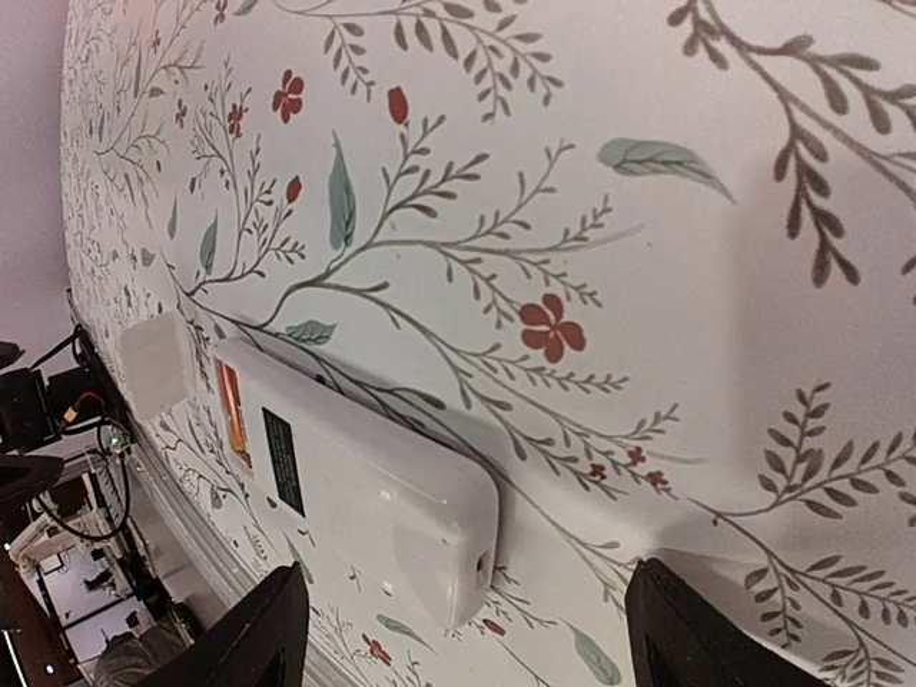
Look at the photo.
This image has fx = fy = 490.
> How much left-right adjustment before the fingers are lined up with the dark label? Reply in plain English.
Best guess: 5.8 centimetres to the left.
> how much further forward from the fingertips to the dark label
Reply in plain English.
Still 5.6 centimetres.
